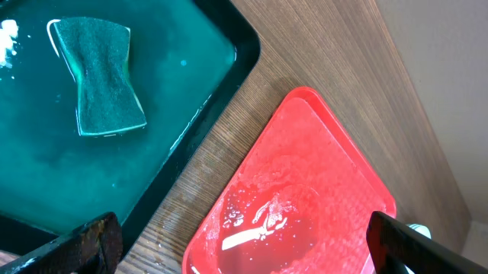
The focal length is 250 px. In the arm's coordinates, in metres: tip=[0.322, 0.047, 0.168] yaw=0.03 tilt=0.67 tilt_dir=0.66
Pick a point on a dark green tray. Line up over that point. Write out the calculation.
Dark green tray: pixel (23, 238)
Spot straight below the gripper: (146, 158)
Error right in the picture ≈ -0.094 m
Error up in the picture ≈ -0.052 m
Picture right, in the arm's axes = (cos(yaw), sin(yaw)) = (cos(0.03), sin(0.03)) = (1.000, 0.030)
Picture up, in the arm's axes = (-sin(yaw), cos(yaw)) = (-0.030, 1.000)
Move = error right * picture right + error up * picture up = -0.094 * (1.000, 0.030) + (-0.052) * (-0.030, 1.000) = (-0.092, -0.055) m
Target = tip + move = (0.322, 0.047) + (-0.092, -0.055) = (0.230, -0.008) m
Distance to move = sqrt((-0.092)^2 + (-0.055)^2) = 0.107 m
Already lined up (within 0.02 m)? 0.107 >= 0.02, so no
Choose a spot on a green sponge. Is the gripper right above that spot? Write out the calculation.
Green sponge: pixel (94, 38)
Spot straight below the gripper: (146, 158)
Error right in the picture ≈ -0.043 m
Error up in the picture ≈ 0.101 m
Picture right, in the arm's axes = (cos(yaw), sin(yaw)) = (cos(0.03), sin(0.03)) = (1.000, 0.030)
Picture up, in the arm's axes = (-sin(yaw), cos(yaw)) = (-0.030, 1.000)
Move = error right * picture right + error up * picture up = -0.043 * (1.000, 0.030) + 0.101 * (-0.030, 1.000) = (-0.046, 0.100) m
Target = tip + move = (0.322, 0.047) + (-0.046, 0.100) = (0.276, 0.147) m
Distance to move = sqrt((-0.046)^2 + 0.100^2) = 0.110 m
Lined up (within 0.02 m)? 0.110 >= 0.02, so no
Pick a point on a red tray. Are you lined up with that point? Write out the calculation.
Red tray: pixel (284, 225)
Spot straight below the gripper: (146, 158)
Error right in the picture ≈ 0.188 m
Error up in the picture ≈ -0.116 m
Picture right, in the arm's axes = (cos(yaw), sin(yaw)) = (cos(0.03), sin(0.03)) = (1.000, 0.030)
Picture up, in the arm's axes = (-sin(yaw), cos(yaw)) = (-0.030, 1.000)
Move = error right * picture right + error up * picture up = 0.188 * (1.000, 0.030) + (-0.116) * (-0.030, 1.000) = (0.191, -0.110) m
Target = tip + move = (0.322, 0.047) + (0.191, -0.110) = (0.513, -0.063) m
Distance to move = sqrt(0.191^2 + (-0.110)^2) = 0.220 m
Lined up (within 0.02 m)? 0.220 >= 0.02, so no
